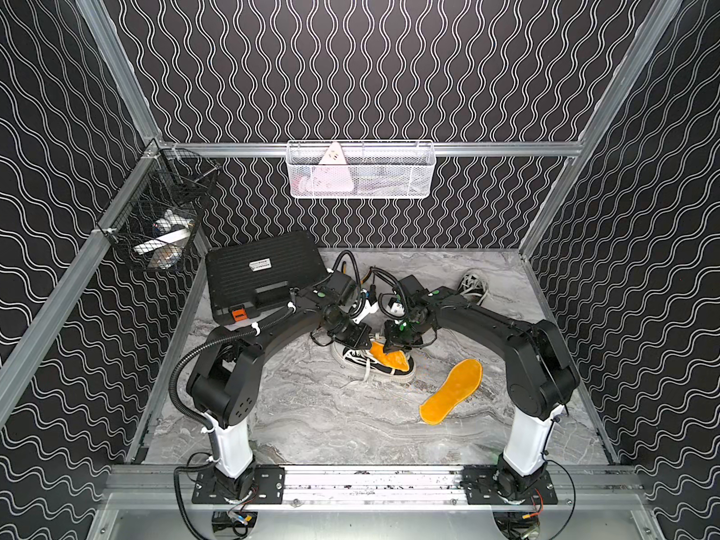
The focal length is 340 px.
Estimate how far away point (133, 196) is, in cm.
80.0
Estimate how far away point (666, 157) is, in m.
0.706
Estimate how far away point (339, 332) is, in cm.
77.1
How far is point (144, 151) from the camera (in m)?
0.909
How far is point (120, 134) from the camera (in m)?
0.822
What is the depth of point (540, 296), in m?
1.163
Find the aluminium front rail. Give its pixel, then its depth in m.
(139, 489), 0.762 m
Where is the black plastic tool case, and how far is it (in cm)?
(243, 279), 105.7 cm
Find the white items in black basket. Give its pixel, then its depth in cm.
(164, 251), 83.9 cm
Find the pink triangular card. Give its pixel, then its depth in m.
(325, 179), 0.896 m
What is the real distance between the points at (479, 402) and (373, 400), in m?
0.278
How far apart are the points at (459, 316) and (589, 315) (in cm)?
55.4
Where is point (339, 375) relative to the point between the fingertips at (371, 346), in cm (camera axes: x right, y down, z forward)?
-8.6, 9.0, 5.3
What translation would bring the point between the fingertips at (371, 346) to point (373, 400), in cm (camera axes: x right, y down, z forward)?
0.5, 14.4, 0.9
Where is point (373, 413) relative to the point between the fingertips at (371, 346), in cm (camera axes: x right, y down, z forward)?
0.4, 17.2, -0.6
